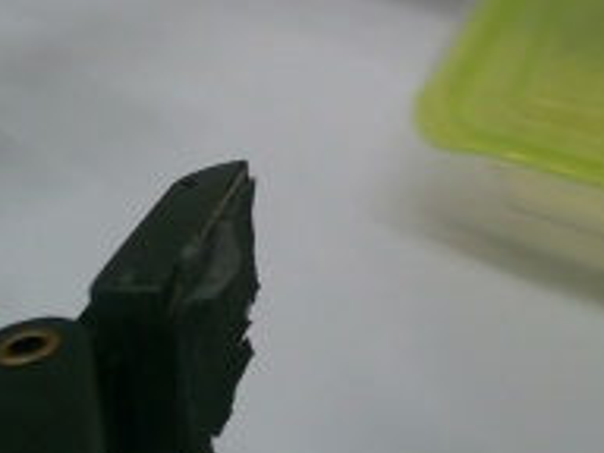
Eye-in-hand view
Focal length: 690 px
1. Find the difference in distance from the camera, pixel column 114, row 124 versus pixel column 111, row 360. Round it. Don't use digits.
Twenty-five centimetres
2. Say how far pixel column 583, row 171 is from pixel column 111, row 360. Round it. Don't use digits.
Fourteen centimetres
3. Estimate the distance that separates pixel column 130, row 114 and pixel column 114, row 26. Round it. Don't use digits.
Seven centimetres
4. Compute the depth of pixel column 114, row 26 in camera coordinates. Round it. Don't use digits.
Thirty-seven centimetres
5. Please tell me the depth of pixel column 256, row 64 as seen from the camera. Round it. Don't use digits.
Thirty-two centimetres
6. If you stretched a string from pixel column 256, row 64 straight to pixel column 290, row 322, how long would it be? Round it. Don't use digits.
Thirteen centimetres
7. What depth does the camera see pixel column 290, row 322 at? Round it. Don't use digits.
Twenty-five centimetres
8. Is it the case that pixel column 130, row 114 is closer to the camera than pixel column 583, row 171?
Nope
